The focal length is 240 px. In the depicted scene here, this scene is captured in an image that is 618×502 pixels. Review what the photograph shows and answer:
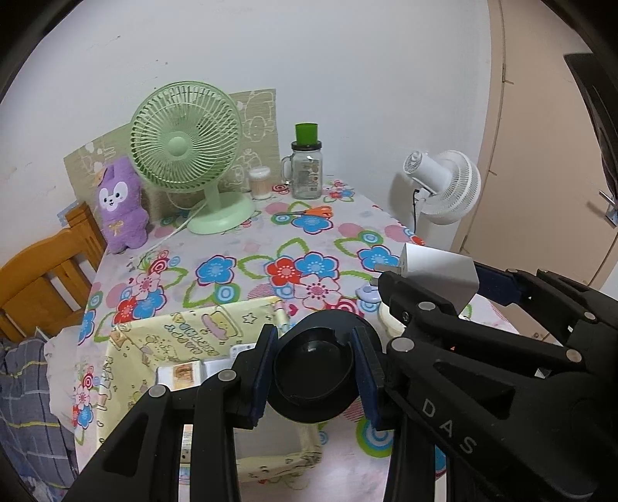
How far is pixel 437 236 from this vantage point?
1.28 meters

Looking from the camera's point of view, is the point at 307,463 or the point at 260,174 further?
the point at 260,174

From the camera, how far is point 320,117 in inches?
23.22

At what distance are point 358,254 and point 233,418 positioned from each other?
0.39 metres

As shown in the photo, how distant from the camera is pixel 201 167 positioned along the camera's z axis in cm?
35.5

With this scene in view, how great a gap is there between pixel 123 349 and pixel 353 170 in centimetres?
78.9

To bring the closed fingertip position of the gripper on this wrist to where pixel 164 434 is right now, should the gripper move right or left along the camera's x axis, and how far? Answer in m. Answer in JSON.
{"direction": "left", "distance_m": 0.042}

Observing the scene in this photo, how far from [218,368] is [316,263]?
0.773 feet

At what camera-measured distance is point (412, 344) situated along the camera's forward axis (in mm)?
64

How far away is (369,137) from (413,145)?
0.736 ft

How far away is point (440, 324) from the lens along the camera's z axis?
0.07 m

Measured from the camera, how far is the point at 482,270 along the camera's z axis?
0.12 metres

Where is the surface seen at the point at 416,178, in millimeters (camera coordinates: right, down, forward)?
(354, -304, 698)

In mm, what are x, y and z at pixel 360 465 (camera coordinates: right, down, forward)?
(51, 202, 181)

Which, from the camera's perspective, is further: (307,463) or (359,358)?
(307,463)

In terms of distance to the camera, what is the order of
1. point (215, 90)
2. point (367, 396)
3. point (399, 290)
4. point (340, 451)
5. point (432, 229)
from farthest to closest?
point (432, 229)
point (215, 90)
point (340, 451)
point (399, 290)
point (367, 396)

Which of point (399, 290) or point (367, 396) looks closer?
point (367, 396)

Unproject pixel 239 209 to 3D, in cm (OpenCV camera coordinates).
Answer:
(-16.4, -13.8, 51.6)

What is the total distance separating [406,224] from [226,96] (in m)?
0.97

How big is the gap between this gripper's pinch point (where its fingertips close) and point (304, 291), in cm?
23.1

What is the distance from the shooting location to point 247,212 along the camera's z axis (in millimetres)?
525

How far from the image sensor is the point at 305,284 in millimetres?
373

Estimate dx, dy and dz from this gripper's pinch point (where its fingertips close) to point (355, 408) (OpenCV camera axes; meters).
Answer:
(0.050, 0.120, 0.100)

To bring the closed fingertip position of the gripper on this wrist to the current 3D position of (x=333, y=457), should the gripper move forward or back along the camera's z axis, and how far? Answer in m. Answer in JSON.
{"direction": "forward", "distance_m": 0.059}

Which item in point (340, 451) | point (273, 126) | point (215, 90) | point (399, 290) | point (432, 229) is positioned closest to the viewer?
point (399, 290)

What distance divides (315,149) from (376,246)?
0.875ft

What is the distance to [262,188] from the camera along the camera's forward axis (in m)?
0.58
